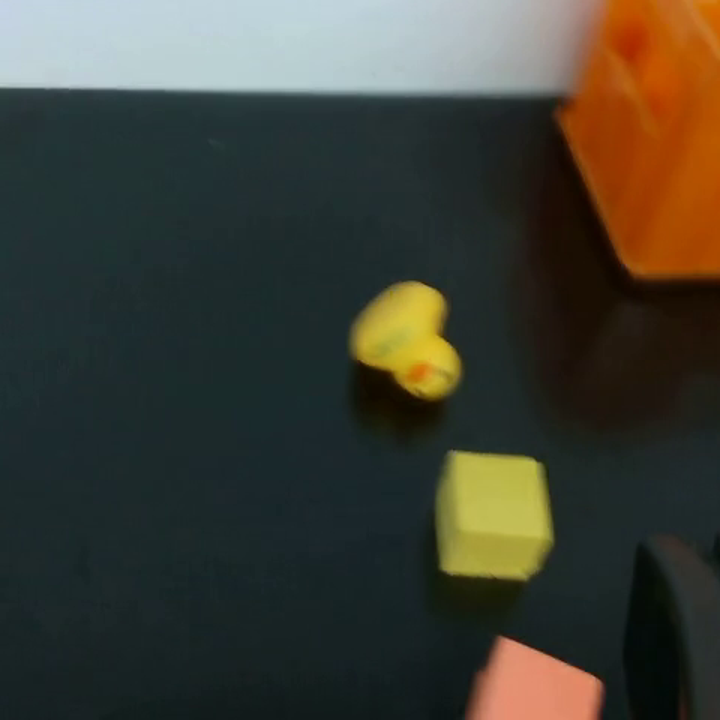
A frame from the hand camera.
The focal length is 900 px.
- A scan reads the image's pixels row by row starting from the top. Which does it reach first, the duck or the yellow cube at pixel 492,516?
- the duck
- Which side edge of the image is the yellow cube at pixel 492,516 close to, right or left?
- right
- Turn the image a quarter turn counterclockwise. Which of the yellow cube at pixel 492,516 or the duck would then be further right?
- the yellow cube
